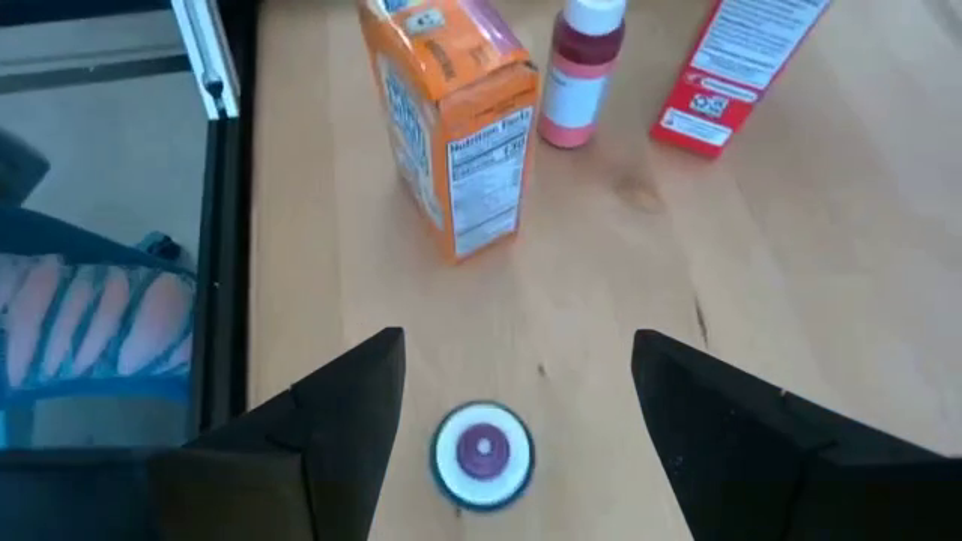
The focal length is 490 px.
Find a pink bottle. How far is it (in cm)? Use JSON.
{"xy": [579, 74], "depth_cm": 24.4}
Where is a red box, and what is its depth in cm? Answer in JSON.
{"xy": [734, 74], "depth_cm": 23.7}
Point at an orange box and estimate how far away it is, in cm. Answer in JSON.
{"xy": [450, 111], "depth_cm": 16.1}
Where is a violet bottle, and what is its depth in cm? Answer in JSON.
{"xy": [481, 453], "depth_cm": 13.6}
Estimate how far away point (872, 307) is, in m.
0.256
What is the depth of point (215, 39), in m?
0.294
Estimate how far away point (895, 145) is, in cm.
29.8
